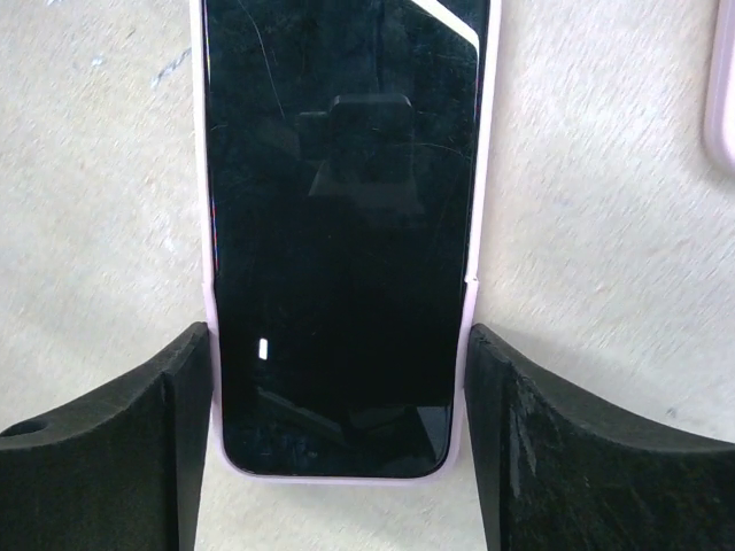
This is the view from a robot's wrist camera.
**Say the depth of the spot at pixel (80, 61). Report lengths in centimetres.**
I'd estimate 15.0 centimetres.

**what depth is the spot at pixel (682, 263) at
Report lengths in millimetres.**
That's 140 millimetres.

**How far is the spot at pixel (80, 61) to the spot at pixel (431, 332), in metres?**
About 0.134 metres apart.

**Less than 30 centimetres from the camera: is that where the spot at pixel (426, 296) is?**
yep

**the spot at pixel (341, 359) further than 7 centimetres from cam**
yep

